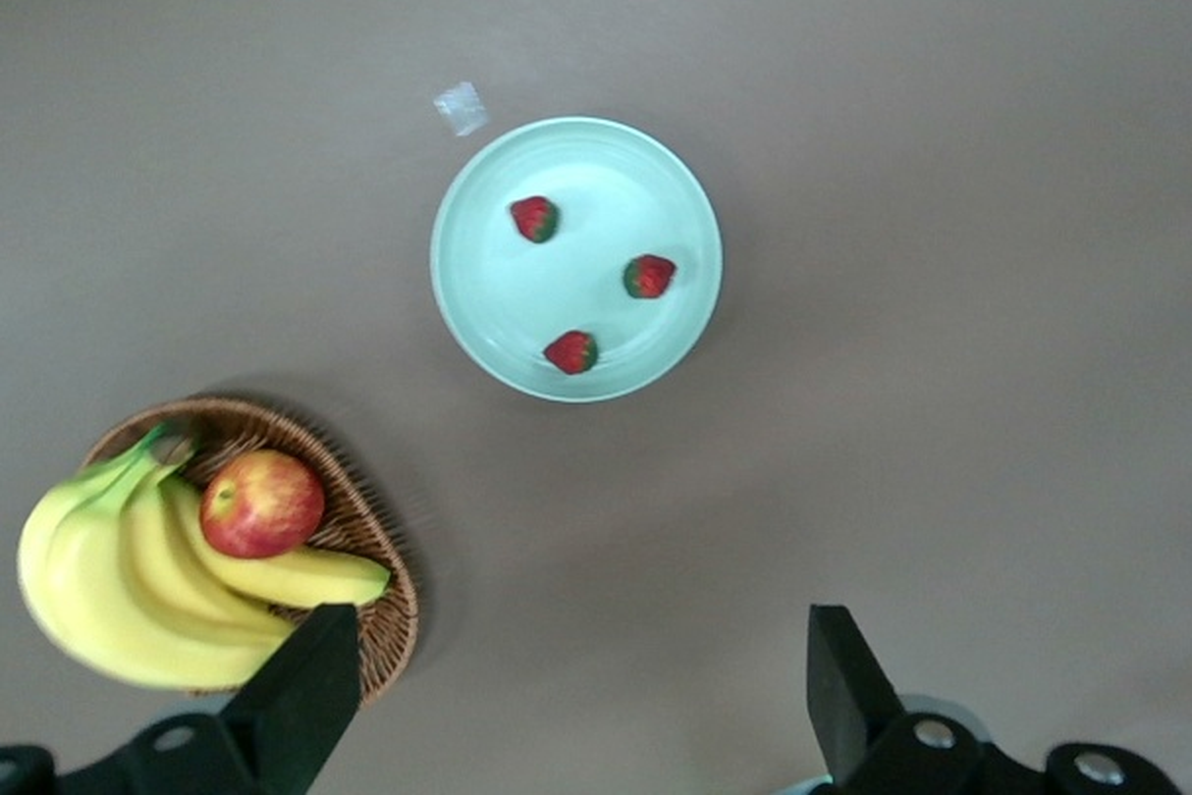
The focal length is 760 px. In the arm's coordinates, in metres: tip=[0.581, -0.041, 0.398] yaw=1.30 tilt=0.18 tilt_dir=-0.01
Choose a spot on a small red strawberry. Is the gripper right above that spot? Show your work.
Small red strawberry: pixel (649, 275)
Where the gripper would land: (591, 274)
Gap right in the picture ≈ 0.040 m
Gap up in the picture ≈ 0.003 m
Picture right, in the arm's axes = (cos(yaw), sin(yaw)) = (cos(1.30), sin(1.30)) = (0.267, 0.964)
Picture up, in the arm's axes = (-sin(yaw), cos(yaw)) = (-0.964, 0.267)
Move = gap right · picture right + gap up · picture up = 0.040 · (0.267, 0.964) + 0.003 · (-0.964, 0.267) = (0.008, 0.039) m
Target = tip + move = (0.581, -0.041) + (0.008, 0.039) = (0.589, -0.002) m
Length of the move = √(0.008² + 0.039²) = 0.040 m
Lined up (within 0.02 m)? 0.040 ≥ 0.02, so no
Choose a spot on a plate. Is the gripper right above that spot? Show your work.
Plate: pixel (513, 293)
Where the gripper would land: (591, 274)
Gap right in the picture ≈ -0.056 m
Gap up in the picture ≈ -0.010 m
Picture right, in the arm's axes = (cos(yaw), sin(yaw)) = (cos(1.30), sin(1.30)) = (0.267, 0.964)
Picture up, in the arm's axes = (-sin(yaw), cos(yaw)) = (-0.964, 0.267)
Move = gap right · picture right + gap up · picture up = -0.056 · (0.267, 0.964) + (-0.010) · (-0.964, 0.267) = (-0.005, -0.057) m
Target = tip + move = (0.581, -0.041) + (-0.005, -0.057) = (0.576, -0.098) m
Length of the move = √((-0.005)² + (-0.057)²) = 0.057 m
Lined up (within 0.02 m)? 0.057 ≥ 0.02, so no
